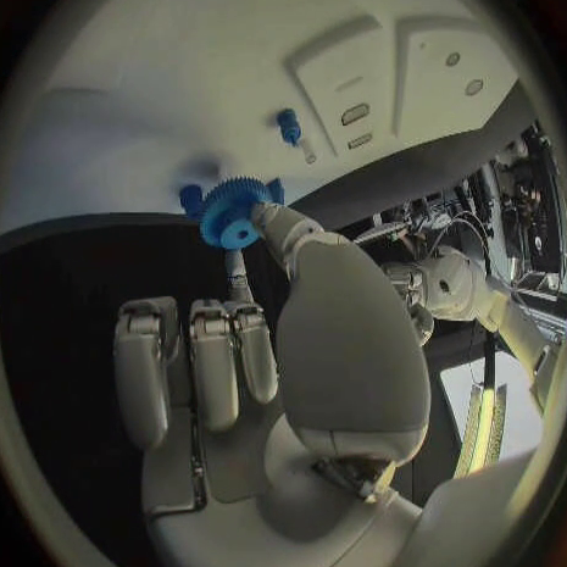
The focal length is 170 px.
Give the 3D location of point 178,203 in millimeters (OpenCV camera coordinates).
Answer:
(-107, -66, 140)

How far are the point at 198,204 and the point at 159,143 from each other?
0.063 metres

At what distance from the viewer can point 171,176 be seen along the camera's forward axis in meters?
0.102

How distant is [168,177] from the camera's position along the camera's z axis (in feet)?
0.333

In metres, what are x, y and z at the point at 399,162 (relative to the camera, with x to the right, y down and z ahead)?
(0.168, -0.140, 0.180)

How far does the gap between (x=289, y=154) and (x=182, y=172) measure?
94 millimetres

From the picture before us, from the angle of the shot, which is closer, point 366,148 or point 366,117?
point 366,117

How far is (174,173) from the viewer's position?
0.102 meters

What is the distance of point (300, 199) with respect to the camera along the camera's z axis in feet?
0.811

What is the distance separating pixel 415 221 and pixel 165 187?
1512 millimetres

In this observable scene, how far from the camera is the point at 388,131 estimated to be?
112 mm

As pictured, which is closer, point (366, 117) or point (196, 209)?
point (366, 117)

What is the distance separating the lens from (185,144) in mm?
82

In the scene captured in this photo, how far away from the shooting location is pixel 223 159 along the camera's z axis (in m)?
0.112

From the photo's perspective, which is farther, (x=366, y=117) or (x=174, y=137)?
(x=366, y=117)

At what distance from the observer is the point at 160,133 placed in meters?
0.064

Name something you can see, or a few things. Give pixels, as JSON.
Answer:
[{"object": "blue gear", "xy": [232, 211]}]
